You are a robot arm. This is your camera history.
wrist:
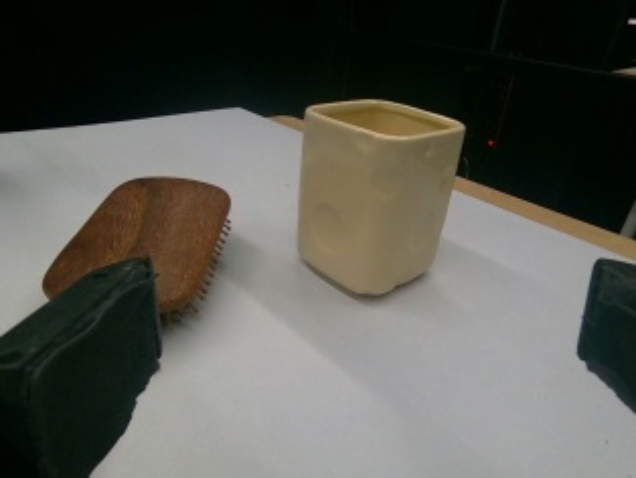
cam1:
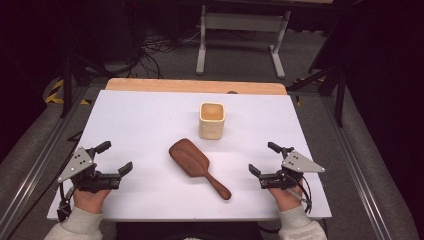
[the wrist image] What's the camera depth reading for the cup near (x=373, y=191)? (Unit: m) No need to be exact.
0.25
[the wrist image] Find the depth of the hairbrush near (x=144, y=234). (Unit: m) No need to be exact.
0.25
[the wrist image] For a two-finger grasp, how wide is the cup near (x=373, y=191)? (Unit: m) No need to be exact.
0.10
